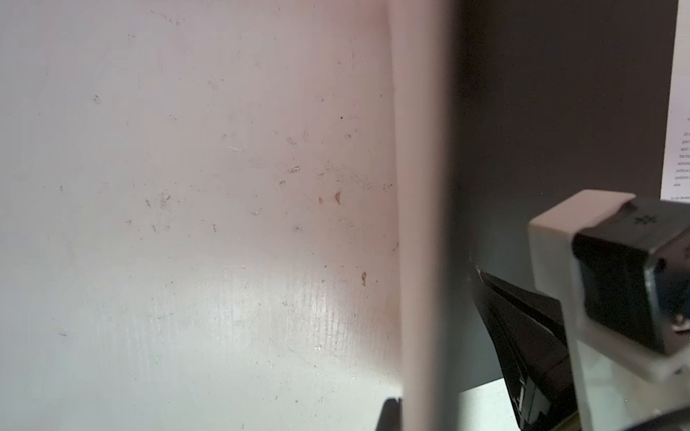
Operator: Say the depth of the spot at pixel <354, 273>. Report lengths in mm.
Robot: About 268 mm
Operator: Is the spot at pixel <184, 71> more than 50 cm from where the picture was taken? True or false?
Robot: False
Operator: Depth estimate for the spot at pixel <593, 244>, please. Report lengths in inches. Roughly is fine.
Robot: About 4 in
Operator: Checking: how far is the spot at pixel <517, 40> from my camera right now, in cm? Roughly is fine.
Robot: About 24 cm
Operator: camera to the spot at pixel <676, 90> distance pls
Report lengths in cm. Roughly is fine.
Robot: About 27 cm
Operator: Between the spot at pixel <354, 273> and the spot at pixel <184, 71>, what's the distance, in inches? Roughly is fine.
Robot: About 6 in
